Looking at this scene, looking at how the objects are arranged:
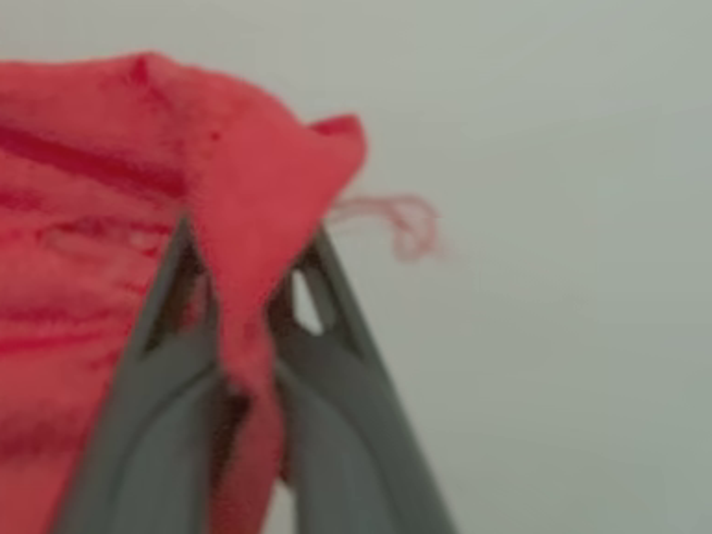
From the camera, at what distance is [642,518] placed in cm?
46.2

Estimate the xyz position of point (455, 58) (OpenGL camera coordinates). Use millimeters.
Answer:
(36, 76, -326)

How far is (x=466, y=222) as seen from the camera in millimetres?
363

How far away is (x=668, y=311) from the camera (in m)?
0.397

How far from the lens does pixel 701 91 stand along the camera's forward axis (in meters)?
0.345

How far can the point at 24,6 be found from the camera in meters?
0.296

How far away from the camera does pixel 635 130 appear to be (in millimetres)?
349

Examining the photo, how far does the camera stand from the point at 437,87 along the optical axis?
331 mm

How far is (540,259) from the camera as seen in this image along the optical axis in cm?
37.5

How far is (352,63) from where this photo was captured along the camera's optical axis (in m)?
0.323

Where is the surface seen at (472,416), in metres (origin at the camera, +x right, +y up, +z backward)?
(0.050, -0.064, -0.415)
